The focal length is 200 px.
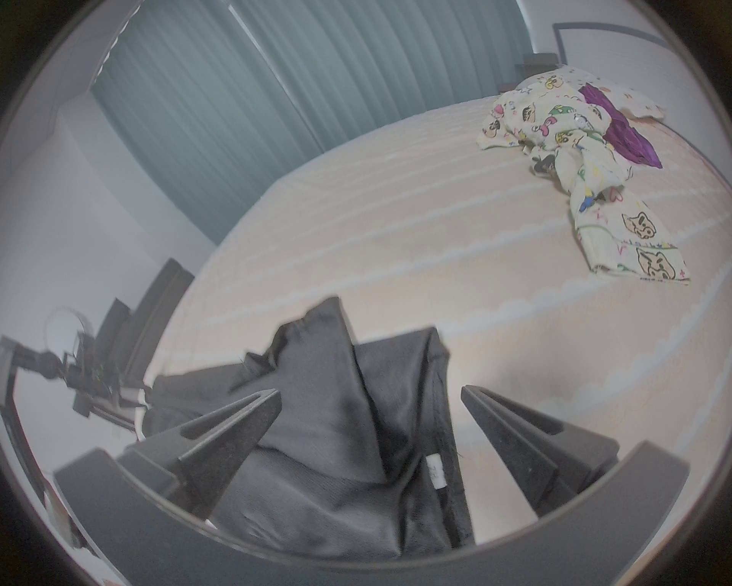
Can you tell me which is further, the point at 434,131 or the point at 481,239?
the point at 434,131

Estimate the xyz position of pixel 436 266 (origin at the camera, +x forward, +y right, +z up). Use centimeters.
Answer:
(18.3, 6.8, 2.6)

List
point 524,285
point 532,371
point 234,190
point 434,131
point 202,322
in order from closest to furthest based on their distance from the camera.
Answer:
point 532,371, point 524,285, point 202,322, point 434,131, point 234,190

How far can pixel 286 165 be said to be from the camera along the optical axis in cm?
132.5

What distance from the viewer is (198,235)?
1696 mm

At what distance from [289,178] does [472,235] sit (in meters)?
1.10

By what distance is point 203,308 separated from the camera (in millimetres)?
401

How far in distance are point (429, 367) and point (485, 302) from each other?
69mm

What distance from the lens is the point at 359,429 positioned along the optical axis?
4.39 inches

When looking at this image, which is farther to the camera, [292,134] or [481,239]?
[292,134]

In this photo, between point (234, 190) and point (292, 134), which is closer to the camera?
point (292, 134)

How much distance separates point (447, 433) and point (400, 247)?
0.18 m

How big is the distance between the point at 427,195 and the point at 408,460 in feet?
0.99

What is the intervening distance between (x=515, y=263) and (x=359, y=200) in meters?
0.28

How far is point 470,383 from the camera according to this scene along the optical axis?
115 millimetres

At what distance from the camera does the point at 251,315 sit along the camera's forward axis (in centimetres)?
27.5

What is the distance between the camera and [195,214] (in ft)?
5.20

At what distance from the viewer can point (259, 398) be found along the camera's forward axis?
0.07 m

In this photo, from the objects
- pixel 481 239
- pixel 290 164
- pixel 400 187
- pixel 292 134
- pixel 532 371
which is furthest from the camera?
pixel 290 164

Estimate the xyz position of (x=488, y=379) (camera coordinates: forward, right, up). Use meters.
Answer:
(0.111, 0.080, -0.056)

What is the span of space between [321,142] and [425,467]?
166.0 centimetres

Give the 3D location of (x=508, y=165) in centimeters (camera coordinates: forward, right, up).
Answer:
(22.9, 22.0, 19.7)

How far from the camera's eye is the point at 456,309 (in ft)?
0.49
